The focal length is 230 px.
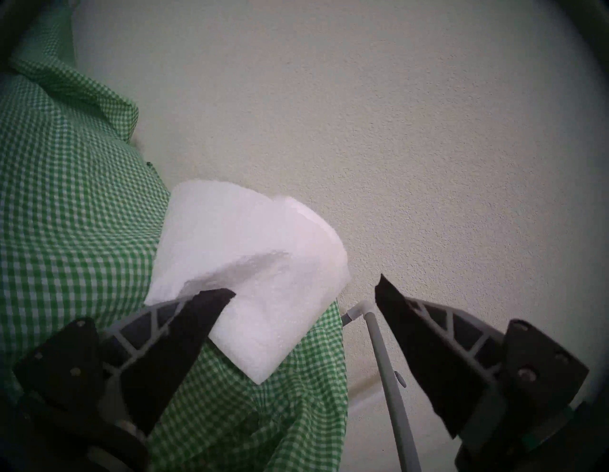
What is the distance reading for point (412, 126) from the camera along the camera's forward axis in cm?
29.3

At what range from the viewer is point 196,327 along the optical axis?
0.278 ft

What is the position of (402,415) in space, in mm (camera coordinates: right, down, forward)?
(76, 139, 151)

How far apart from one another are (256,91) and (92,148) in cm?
21.1

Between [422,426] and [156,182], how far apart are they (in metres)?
0.649

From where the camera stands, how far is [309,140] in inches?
12.13

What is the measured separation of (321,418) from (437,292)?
0.916ft

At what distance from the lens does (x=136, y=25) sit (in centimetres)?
28.3

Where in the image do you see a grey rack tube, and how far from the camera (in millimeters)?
(385, 359), 210 millimeters

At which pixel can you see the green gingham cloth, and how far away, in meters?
[72,223], 0.116 meters

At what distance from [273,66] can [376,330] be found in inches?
14.02

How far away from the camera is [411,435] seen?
13.4cm

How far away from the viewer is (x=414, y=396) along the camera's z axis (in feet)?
1.275

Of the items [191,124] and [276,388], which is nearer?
[276,388]

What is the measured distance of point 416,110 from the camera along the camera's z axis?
11.32 inches

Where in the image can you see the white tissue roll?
[250, 263]

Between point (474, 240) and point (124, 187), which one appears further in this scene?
point (474, 240)

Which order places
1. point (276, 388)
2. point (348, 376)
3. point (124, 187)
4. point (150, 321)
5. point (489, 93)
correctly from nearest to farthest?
1. point (150, 321)
2. point (276, 388)
3. point (124, 187)
4. point (489, 93)
5. point (348, 376)

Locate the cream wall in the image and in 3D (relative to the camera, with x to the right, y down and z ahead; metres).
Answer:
[395, 131], at (0.125, -0.133, 0.296)

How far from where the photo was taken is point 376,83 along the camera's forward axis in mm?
285

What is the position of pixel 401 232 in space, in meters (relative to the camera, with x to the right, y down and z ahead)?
(0.144, 0.001, 0.325)
